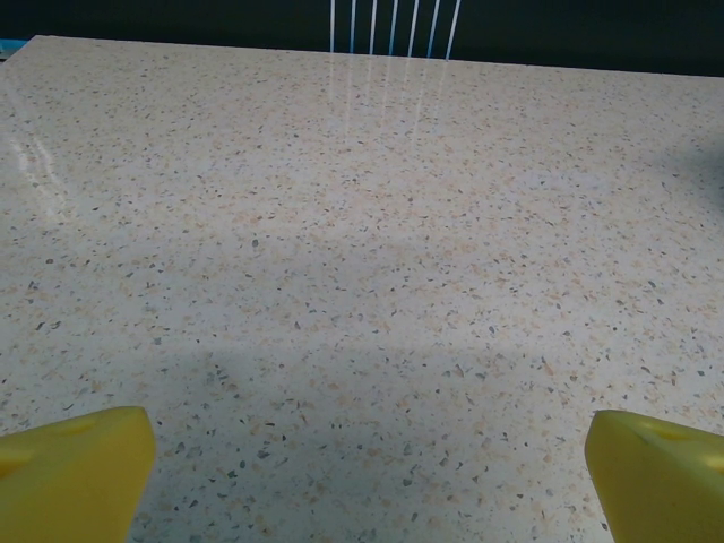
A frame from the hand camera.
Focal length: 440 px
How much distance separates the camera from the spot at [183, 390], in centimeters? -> around 17.6 cm
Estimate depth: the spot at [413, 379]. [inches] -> around 7.3 in
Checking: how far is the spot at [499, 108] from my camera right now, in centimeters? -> around 35.1 cm
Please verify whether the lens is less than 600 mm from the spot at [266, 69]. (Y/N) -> Y
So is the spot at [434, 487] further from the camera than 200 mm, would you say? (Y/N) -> N
